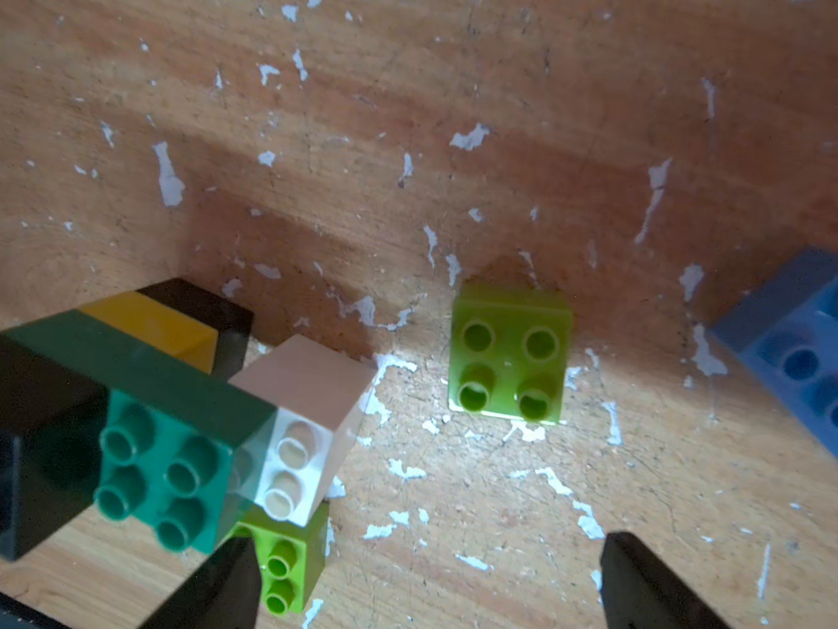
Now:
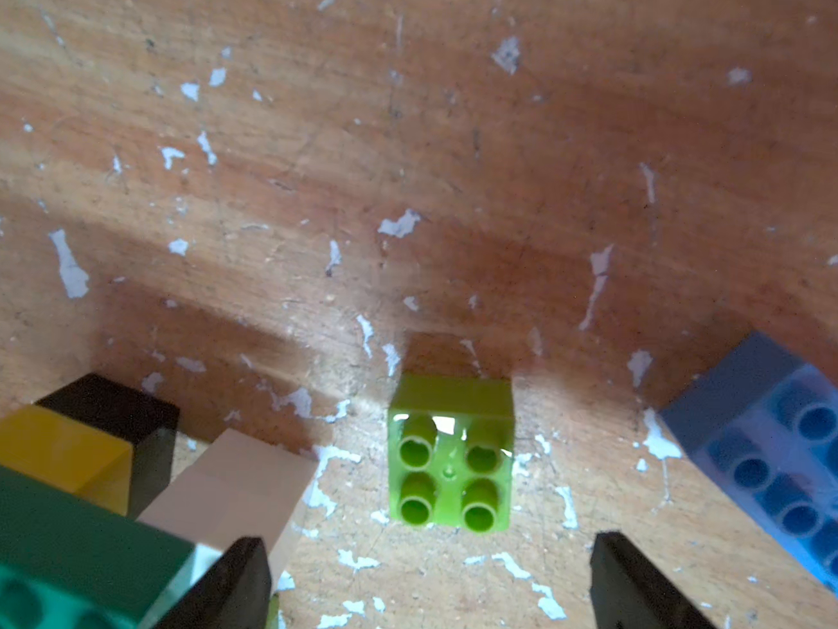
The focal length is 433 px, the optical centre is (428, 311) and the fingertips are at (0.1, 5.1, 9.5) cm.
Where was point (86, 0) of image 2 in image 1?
out of view
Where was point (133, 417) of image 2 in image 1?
[215, 313]
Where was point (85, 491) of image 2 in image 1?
[182, 356]
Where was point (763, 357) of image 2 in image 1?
[816, 265]
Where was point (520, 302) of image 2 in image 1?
[579, 215]
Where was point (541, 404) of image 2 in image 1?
[593, 317]
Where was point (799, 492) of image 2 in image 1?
out of view
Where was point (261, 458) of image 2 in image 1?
[325, 359]
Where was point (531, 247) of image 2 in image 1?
[593, 160]
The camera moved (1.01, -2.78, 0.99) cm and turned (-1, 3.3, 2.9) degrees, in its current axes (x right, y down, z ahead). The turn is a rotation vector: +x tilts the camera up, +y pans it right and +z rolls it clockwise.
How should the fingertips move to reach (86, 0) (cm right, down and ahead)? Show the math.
Match in image 1: out of view, so can't triangulate
Depth ~ 10.9 cm
Right of the camera ~ -8.6 cm
Down from the camera ~ -7.3 cm
From the fingertips = (right, down, depth) - fingertips = (-8.6, -7.3, 10.9) - (0.1, 5.1, 9.5) = (-8.7, -12.4, 1.4) cm
If I closed now, would that point be between the fingertips? no
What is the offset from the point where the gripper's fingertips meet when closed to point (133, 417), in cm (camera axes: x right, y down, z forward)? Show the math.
Match in image 1: (215, 313)
Lens distortion: small
Without the rotation = (215, 313) rotated by (1, -3.3, -2.9) degrees = (183, 317)
Disparity in y = 317 - 417 = -100 px
Pixels from centre = 317 - 311 = 6 px
Depth = (focal length * move down - pixels from centre * move ahead) / disparity = (433 * (-2.78) - 6 * 0.99) / (-100) = (-1203.74 - 5.94) / (-100) = -1209.68 / (-100) = 12.1 cm
Right of the camera ~ -8.2 cm
Down from the camera ~ 2.8 cm
From the fingertips = (right, down, depth) - fingertips = (-8.2, 2.8, 12.1) - (0.1, 5.1, 9.5) = (-8.3, -2.3, 2.6) cm
If I closed now, would that point be between the fingertips? no
